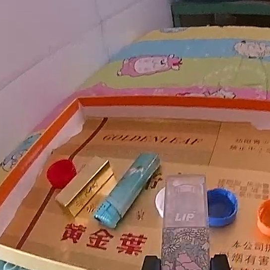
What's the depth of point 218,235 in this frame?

8.5 inches

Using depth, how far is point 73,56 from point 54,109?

4.4 inches

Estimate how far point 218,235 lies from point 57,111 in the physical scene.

13.0 inches

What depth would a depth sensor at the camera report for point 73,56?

21.0 inches

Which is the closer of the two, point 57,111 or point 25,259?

point 25,259

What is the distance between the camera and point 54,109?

19.0 inches

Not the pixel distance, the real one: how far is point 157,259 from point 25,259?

5.6 inches

